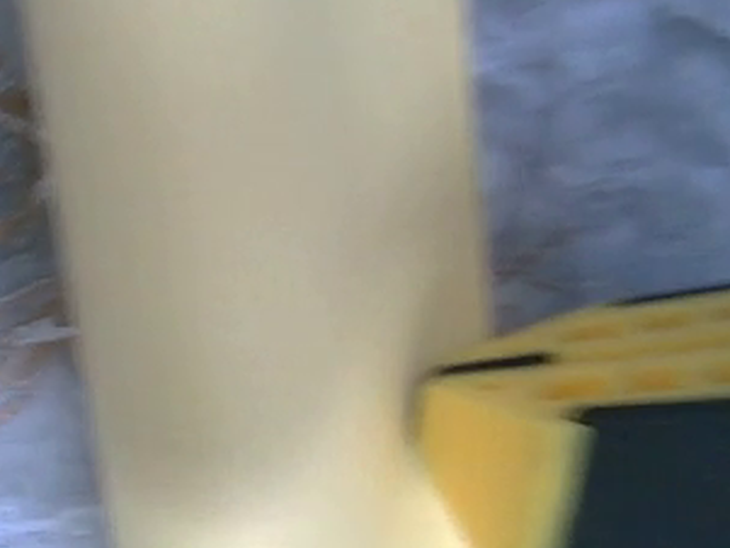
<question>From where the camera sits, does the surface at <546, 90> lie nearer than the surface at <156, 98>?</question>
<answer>no</answer>
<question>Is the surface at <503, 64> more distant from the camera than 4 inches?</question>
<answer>yes</answer>
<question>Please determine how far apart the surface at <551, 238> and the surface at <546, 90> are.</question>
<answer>Around 1.1 inches, point to point.</answer>
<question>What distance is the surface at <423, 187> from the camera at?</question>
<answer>About 6.6 inches from the camera.</answer>
